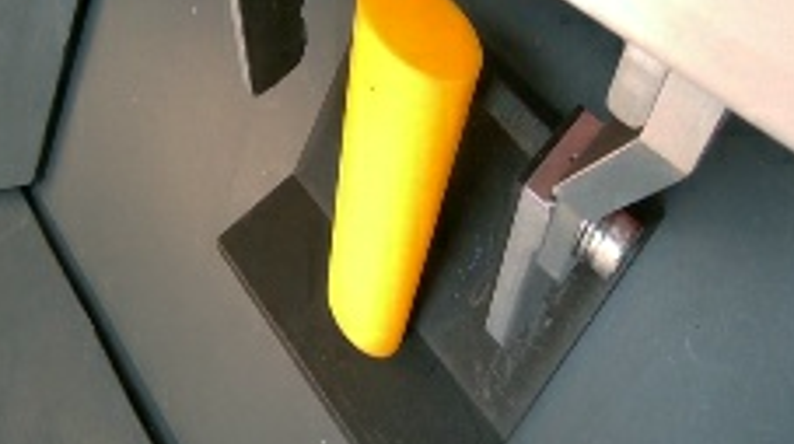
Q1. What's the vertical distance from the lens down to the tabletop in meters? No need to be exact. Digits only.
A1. 0.19

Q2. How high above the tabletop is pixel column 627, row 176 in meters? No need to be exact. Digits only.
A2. 0.08

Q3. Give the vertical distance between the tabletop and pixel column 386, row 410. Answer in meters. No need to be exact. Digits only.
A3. 0.03

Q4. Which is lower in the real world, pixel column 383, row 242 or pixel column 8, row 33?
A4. pixel column 8, row 33

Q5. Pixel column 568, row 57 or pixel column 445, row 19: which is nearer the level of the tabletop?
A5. pixel column 568, row 57

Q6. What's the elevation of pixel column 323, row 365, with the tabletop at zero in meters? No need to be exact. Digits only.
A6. 0.03

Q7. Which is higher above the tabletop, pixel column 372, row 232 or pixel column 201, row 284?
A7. pixel column 372, row 232

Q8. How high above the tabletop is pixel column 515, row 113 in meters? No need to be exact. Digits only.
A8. 0.06

